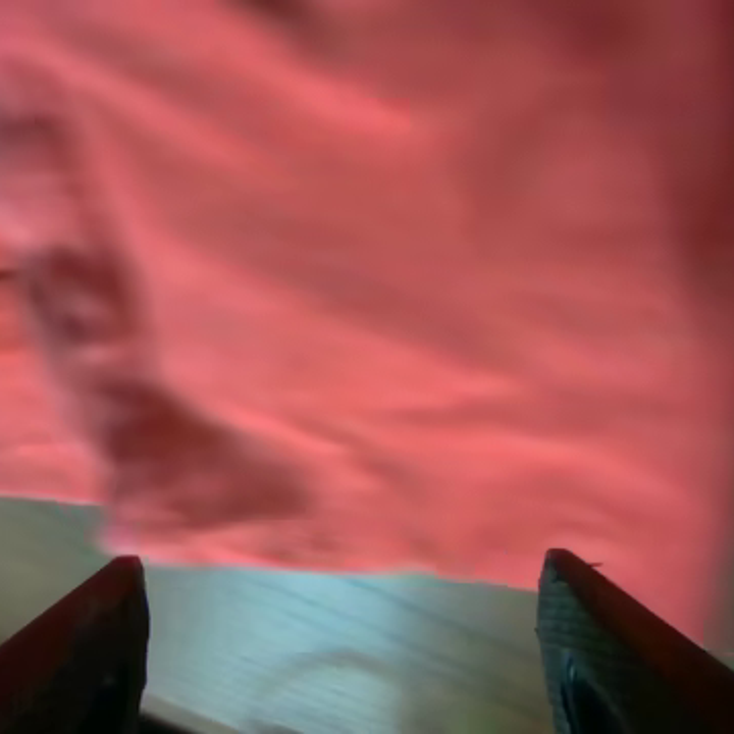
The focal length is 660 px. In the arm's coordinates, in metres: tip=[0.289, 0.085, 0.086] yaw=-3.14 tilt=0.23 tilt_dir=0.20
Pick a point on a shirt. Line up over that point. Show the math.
Shirt: pixel (365, 266)
Spot straight below the gripper: (424, 330)
Error right in the image ≈ -0.017 m
Error up in the image ≈ 0.017 m
Image right, in the arm's axes = (cos(yaw), sin(yaw)) = (cos(-3.14), sin(-3.14)) = (-1.000, -0.002)
Image up, in the arm's axes = (-sin(yaw), cos(yaw)) = (0.002, -1.000)
Move = error right × image right + error up × image up = -0.017 × (-1.000, -0.002) + 0.017 × (0.002, -1.000) = (0.017, -0.017) m
Goal = tip + move = (0.289, 0.085) + (0.017, -0.017) = (0.306, 0.068) m
Distance to move = √(0.017² + (-0.017)²) = 0.024 m
Lined up before the move (within 0.02 m)? 0.024 ≥ 0.02, so no
